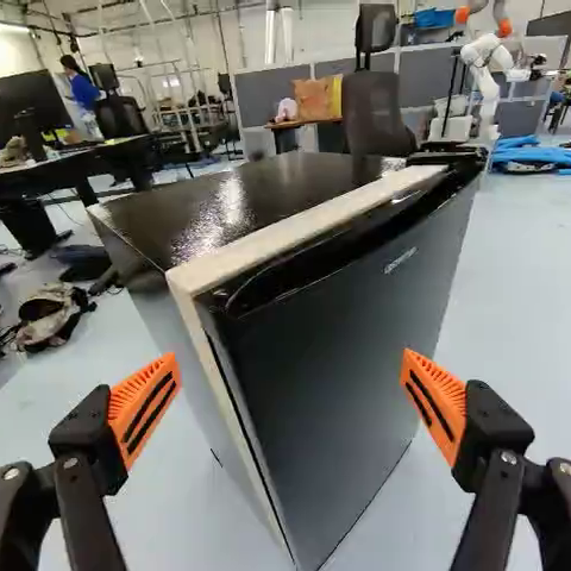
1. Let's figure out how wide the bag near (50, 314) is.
Maybe 11.3 in.
